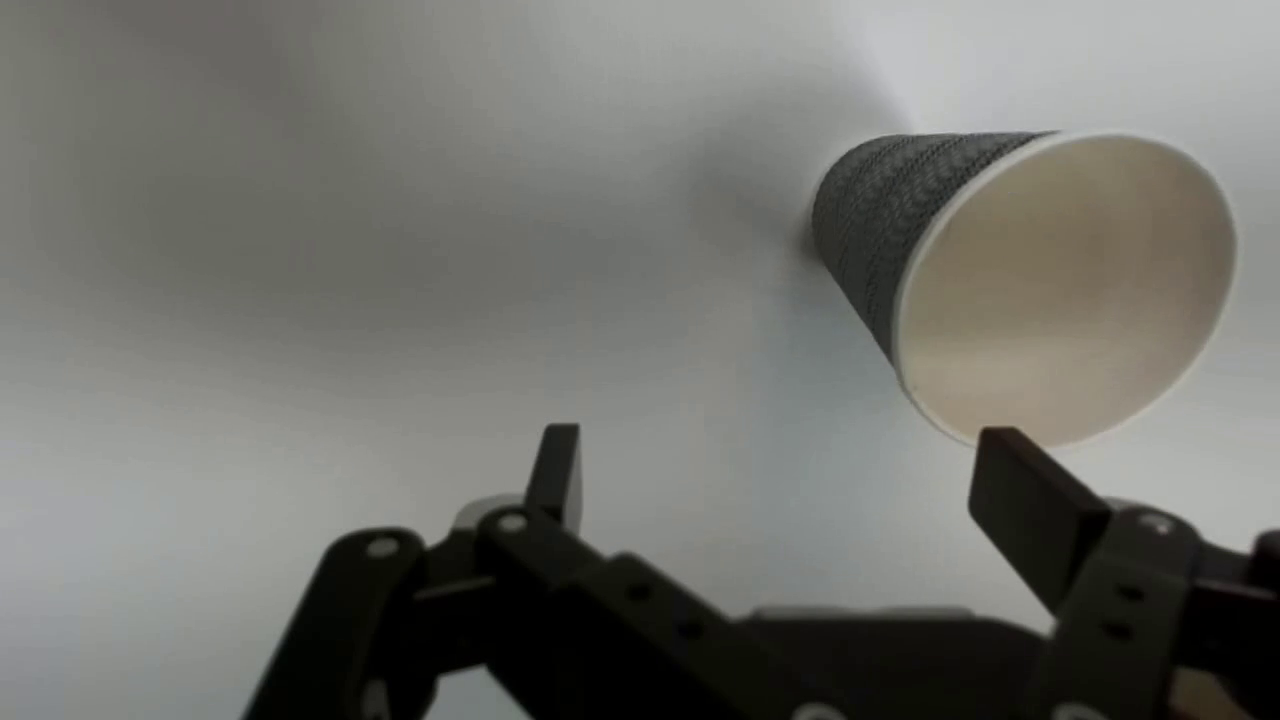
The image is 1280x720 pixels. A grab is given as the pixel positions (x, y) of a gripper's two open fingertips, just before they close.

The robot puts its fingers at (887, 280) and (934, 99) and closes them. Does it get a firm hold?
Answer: No

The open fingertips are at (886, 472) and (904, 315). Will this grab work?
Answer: No

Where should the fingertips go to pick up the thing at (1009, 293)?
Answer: [[1030, 423], [1141, 124]]

